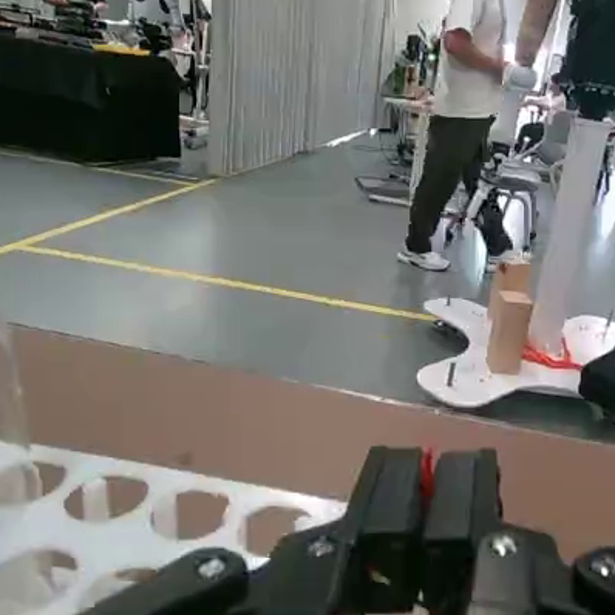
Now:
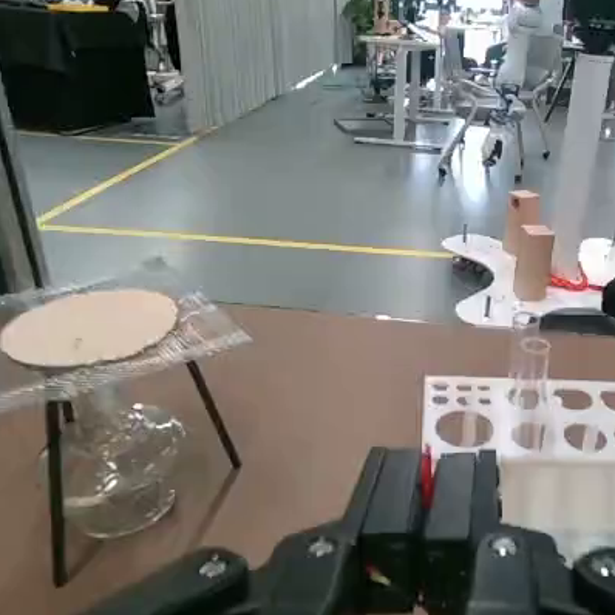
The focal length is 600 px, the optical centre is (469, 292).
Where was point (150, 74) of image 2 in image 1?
[184, 119]
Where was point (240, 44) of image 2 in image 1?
[273, 97]
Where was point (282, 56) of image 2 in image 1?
[315, 114]
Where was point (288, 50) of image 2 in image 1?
[323, 109]
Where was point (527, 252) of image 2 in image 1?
[502, 320]
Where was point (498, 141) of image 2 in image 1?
[486, 201]
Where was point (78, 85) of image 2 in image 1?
[107, 121]
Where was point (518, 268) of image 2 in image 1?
[492, 336]
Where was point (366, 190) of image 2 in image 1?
[367, 246]
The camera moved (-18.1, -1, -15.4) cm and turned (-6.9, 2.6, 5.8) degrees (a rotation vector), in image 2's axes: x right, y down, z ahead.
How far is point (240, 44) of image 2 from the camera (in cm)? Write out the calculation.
Same point in image 1: (273, 97)
Lens distortion: small
Corrected for the turn = (273, 97) rotated by (6.9, -2.6, -5.8) degrees = (209, 33)
Parallax in x = 209 − 240 = -31 px
Pixels from centre = 209 − 469 = -260 px
Depth = (focal length × move right − pixels from centre × move ahead) ÷ parallax = (600 × (-18.1) − (-260) × (-15.4)) ÷ (-31) = (-10860 − 4004) ÷ (-31) = -14864 ÷ (-31) = 479.5 cm
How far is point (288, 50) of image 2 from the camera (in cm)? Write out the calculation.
Same point in image 1: (323, 109)
Lens distortion: small
Corrected for the turn = (323, 109) rotated by (6.9, -2.6, -5.8) degrees = (264, 42)
Parallax in x = 264 − 288 = -24 px
Pixels from centre = 264 − 469 = -205 px
Depth = (focal length × move right − pixels from centre × move ahead) ÷ parallax = (600 × (-18.1) − (-205) × (-15.4)) ÷ (-24) = (-10860 − 3157) ÷ (-24) = -14017 ÷ (-24) = 584.0 cm
